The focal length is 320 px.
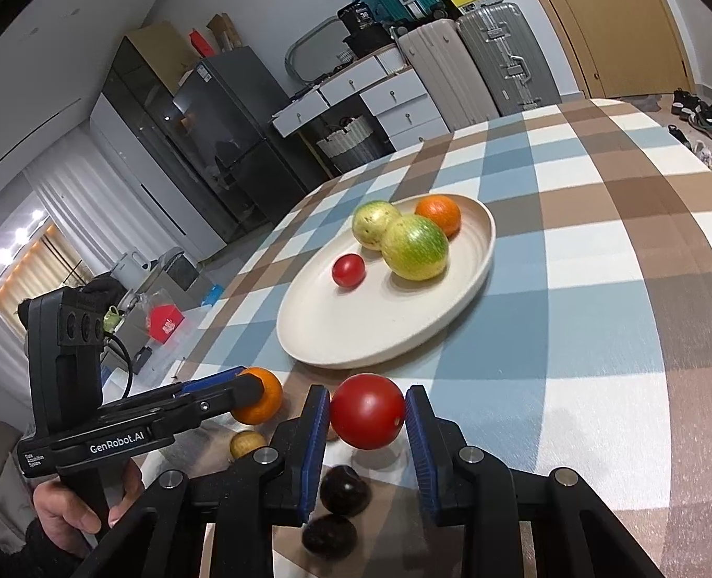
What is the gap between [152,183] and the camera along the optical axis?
2698mm

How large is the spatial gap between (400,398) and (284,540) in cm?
12.1

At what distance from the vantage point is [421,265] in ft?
0.713

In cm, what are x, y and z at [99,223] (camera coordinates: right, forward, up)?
(-275.2, 257.1, 77.5)

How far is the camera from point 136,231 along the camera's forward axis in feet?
9.487

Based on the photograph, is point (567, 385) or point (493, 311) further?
point (493, 311)

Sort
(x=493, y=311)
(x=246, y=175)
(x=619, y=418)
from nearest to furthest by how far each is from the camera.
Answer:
(x=619, y=418)
(x=493, y=311)
(x=246, y=175)

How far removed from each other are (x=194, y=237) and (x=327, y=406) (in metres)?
3.559

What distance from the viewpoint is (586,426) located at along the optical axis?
10.6cm

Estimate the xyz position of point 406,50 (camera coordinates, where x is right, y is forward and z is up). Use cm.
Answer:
(24.3, 129.9, 124.3)

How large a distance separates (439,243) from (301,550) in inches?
8.42

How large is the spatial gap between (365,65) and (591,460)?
1.881 m

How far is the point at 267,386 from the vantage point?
0.198 meters

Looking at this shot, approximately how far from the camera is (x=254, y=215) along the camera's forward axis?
8.714 ft

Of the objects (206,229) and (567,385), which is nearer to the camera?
(567,385)

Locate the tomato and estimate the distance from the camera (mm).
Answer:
(368,418), 112 mm

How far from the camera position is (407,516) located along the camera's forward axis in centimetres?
12.3

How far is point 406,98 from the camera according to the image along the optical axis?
4.975 ft
